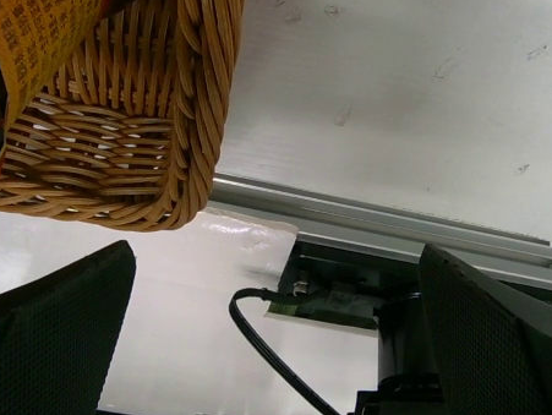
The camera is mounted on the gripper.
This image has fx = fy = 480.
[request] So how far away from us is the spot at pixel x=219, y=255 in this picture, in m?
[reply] About 0.324m.
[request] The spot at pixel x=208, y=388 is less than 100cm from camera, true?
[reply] Yes.
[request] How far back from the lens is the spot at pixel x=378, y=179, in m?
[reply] About 0.246m.
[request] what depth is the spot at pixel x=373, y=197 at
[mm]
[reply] The depth is 259mm.
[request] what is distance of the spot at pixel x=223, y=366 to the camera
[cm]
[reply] I'd say 51.7cm.
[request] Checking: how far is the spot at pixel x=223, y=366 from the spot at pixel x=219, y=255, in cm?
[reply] 23.8cm
